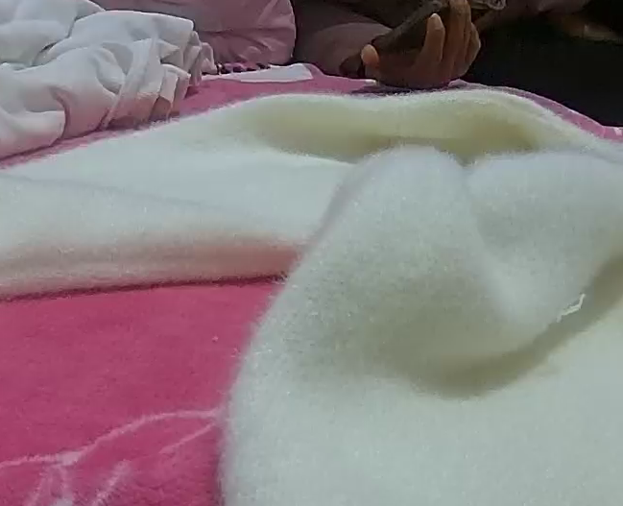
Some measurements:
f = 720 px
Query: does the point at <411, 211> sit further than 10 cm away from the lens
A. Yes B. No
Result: A
